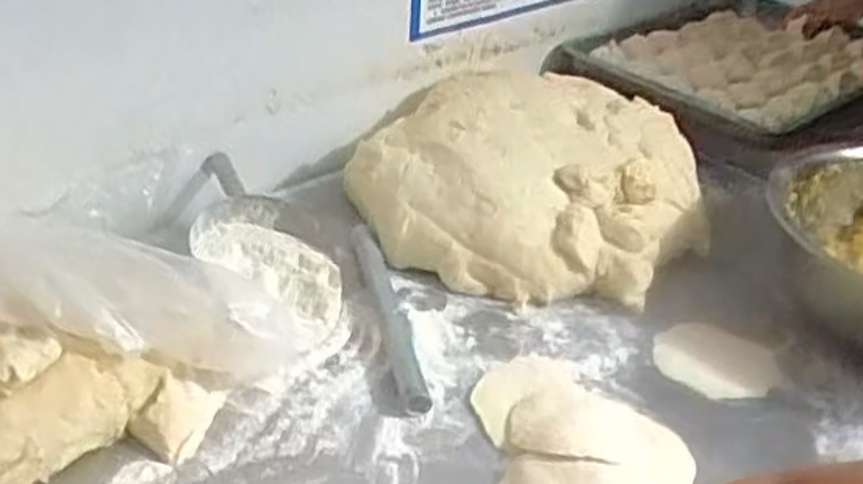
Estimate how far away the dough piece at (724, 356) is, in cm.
92.4
